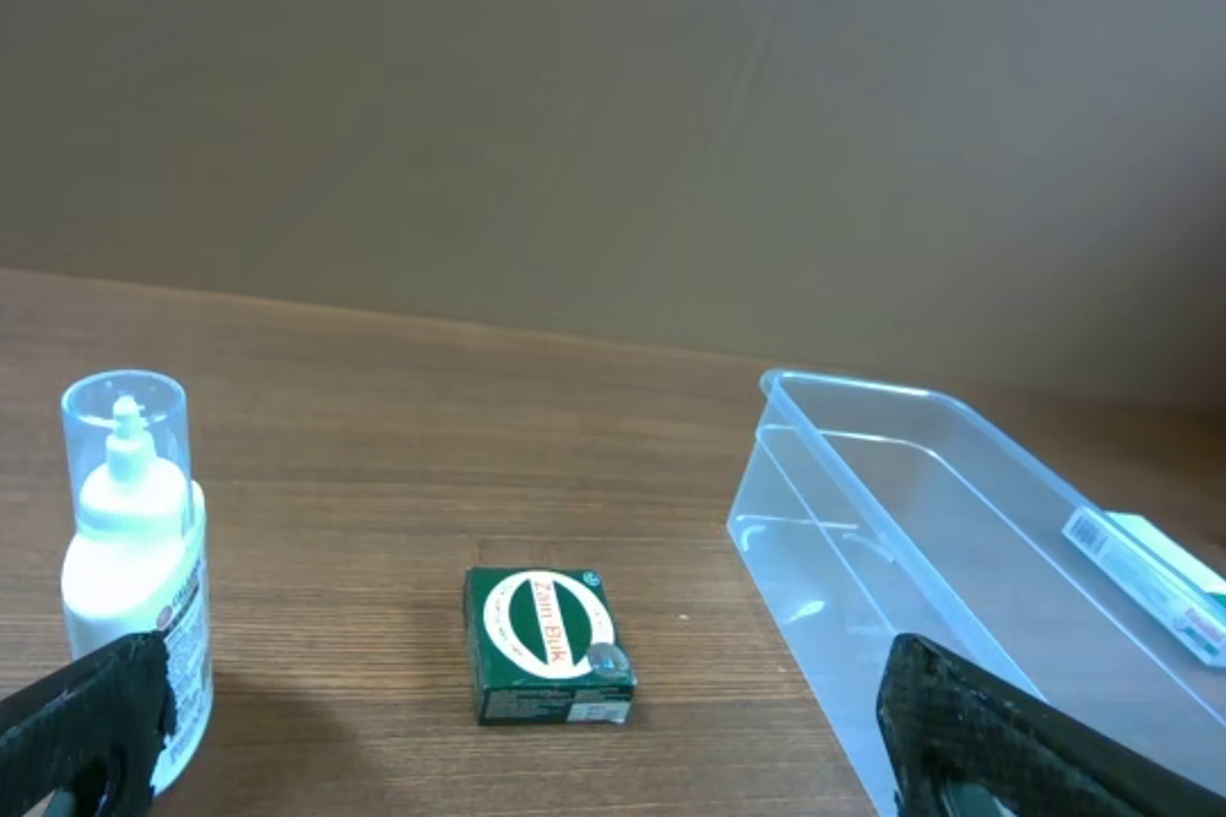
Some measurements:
Would turning the camera to the left make the container at pixel (895, 455) drift toward the edge of the frame?
(A) no
(B) yes
Answer: B
Which border of the image, left or right, is nearer to the bottle at pixel (132, 577)?
(A) left
(B) right
Answer: A
